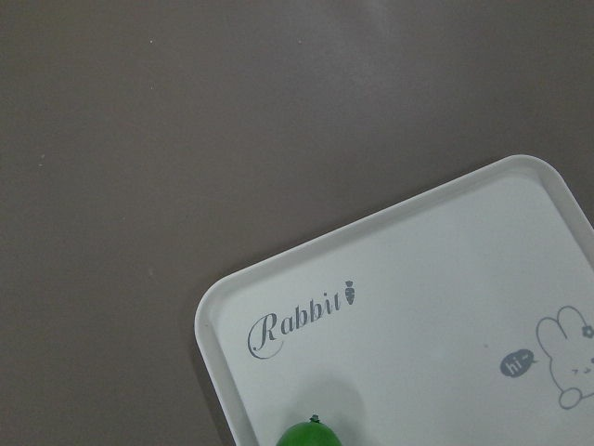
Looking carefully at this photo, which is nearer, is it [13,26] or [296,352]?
[296,352]

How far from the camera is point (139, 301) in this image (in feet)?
0.999

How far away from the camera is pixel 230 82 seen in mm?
355

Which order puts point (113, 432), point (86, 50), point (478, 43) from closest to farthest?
point (113, 432) → point (86, 50) → point (478, 43)

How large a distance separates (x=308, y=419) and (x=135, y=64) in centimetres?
30.3

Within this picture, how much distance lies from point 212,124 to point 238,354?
0.178 metres

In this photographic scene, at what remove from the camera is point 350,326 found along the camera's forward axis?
12.24 inches

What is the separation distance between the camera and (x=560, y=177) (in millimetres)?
342

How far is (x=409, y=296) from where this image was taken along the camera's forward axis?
320 mm

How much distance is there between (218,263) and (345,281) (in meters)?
0.094

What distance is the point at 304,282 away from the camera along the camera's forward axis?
31.7 cm

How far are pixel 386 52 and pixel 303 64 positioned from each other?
2.94 inches

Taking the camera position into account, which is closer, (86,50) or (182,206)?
(182,206)

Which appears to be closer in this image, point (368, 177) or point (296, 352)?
point (296, 352)

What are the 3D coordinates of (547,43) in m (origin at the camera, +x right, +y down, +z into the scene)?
(0.228, -0.166, 0.392)

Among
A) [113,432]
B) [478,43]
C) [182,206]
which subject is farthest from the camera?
[478,43]

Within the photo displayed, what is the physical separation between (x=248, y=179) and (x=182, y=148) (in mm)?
57

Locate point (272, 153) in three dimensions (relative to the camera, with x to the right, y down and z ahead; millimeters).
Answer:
(-20, -57, 342)

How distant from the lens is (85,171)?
0.325 meters

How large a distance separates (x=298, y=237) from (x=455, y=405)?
16.2 cm

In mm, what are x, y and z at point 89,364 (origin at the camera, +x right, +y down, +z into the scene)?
(-140, 94, 291)

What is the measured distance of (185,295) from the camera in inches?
12.13

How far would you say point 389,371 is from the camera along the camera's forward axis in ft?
1.001
